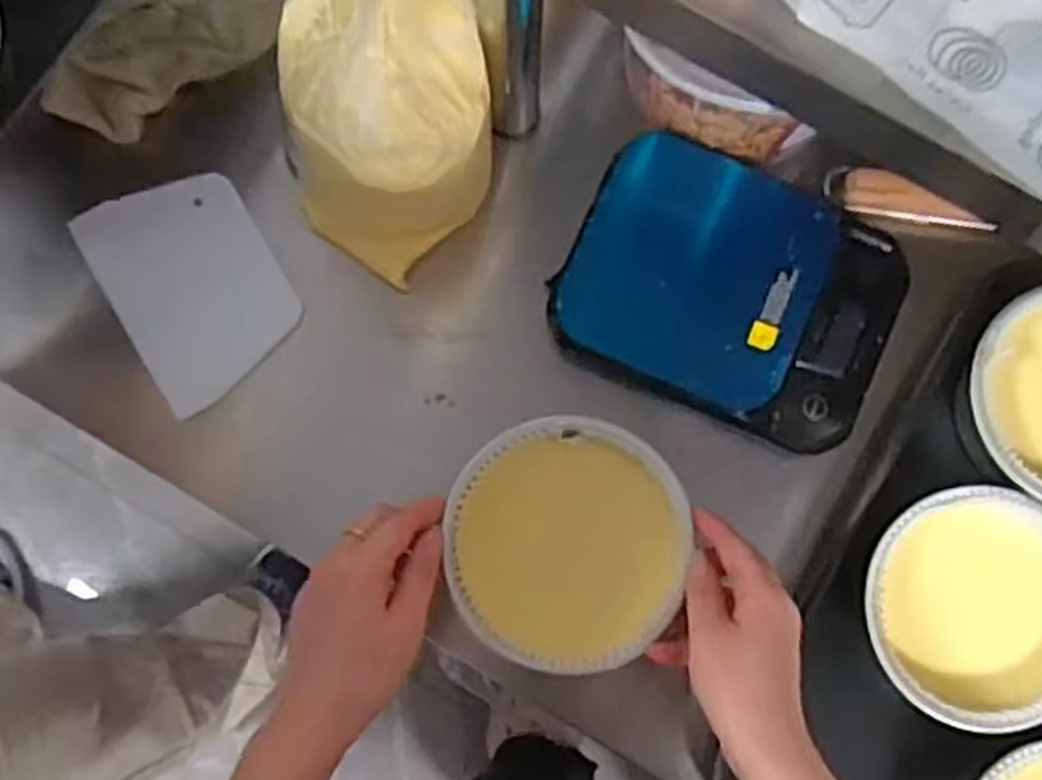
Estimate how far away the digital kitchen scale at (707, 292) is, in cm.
61.2
